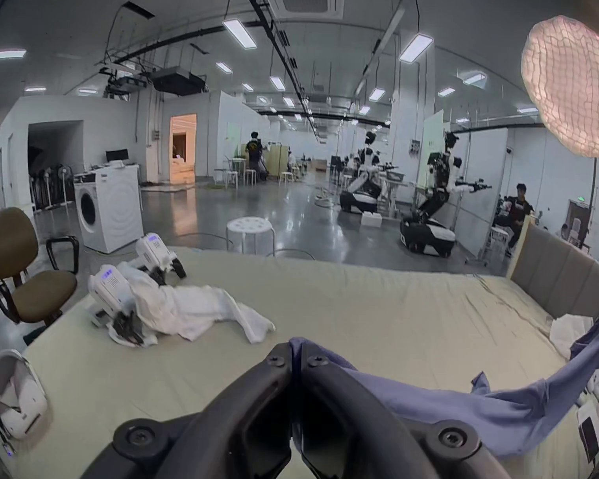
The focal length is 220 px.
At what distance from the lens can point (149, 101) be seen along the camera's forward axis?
4870 mm

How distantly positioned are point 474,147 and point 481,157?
0.900 feet

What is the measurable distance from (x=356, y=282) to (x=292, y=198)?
4.221 m

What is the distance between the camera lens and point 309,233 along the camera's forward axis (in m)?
2.871

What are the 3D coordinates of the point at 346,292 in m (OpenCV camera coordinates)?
(0.154, 0.172, 0.703)

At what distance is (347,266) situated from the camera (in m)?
0.891

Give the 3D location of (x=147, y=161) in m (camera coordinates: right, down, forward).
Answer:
(-4.549, -2.395, 5.468)

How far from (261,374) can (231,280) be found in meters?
0.672

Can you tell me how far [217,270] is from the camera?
762mm

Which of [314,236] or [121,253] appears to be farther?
[314,236]

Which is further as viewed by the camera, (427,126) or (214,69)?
(214,69)

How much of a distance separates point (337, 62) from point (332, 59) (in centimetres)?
19.9

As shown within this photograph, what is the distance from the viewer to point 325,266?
34.10 inches

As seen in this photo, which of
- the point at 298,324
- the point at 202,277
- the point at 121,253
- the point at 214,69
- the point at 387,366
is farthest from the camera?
the point at 214,69

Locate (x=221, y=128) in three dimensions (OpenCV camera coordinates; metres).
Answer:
(-2.277, -3.297, 5.841)

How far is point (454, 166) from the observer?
201.2 cm

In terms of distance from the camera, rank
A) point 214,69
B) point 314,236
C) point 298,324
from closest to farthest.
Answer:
point 298,324
point 314,236
point 214,69

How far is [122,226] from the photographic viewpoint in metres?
1.831

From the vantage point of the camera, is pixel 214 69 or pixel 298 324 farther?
pixel 214 69

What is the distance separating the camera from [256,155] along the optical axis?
621.5cm

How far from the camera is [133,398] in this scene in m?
0.266

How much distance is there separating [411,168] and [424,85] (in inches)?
94.20

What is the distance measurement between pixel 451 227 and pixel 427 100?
374.8 centimetres
